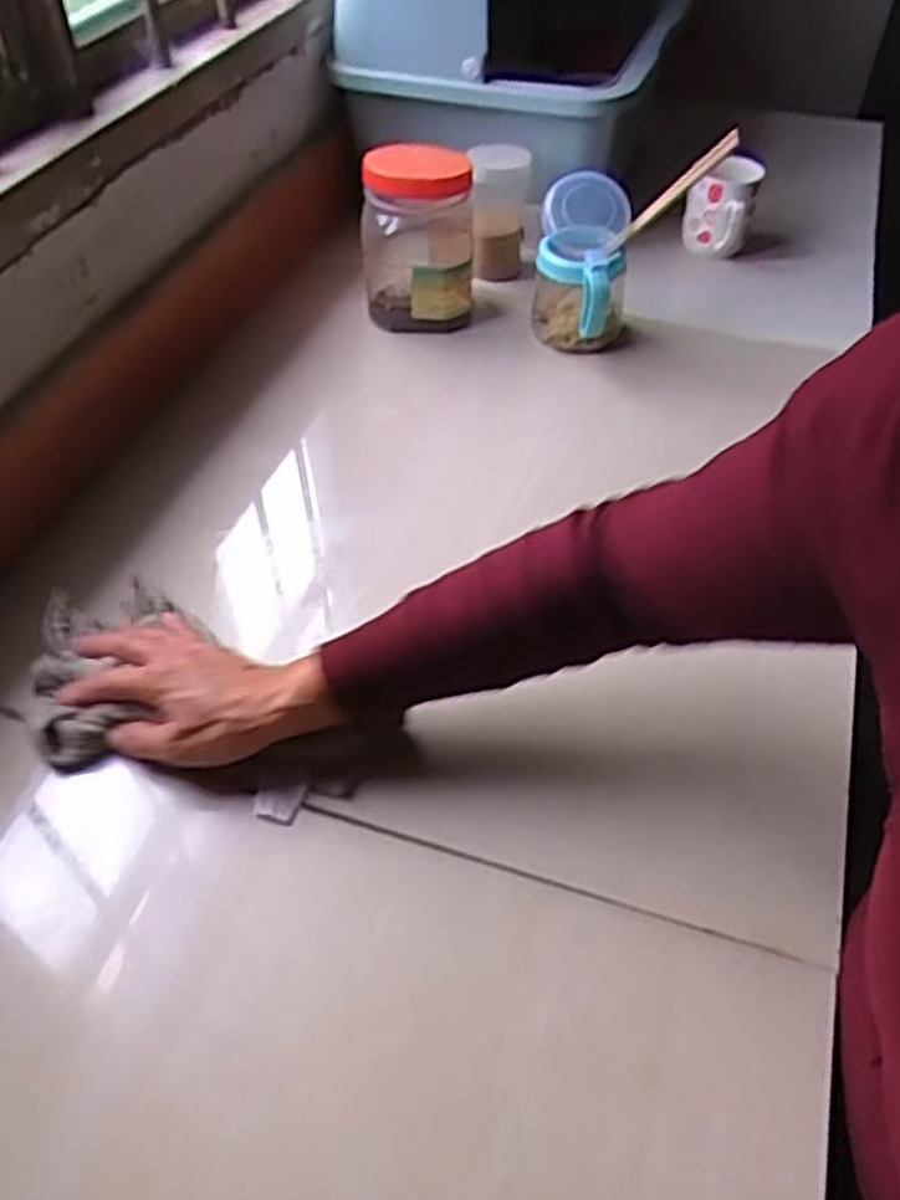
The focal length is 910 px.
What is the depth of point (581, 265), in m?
0.775
